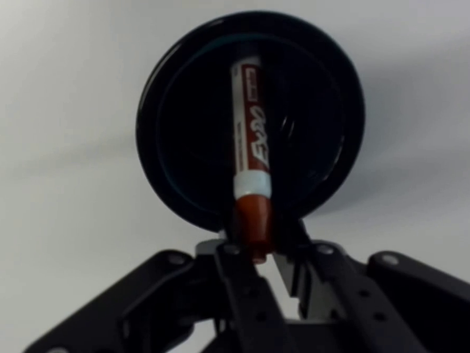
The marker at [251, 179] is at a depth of 17.0 centimeters.
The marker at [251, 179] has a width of 1.5 centimeters.
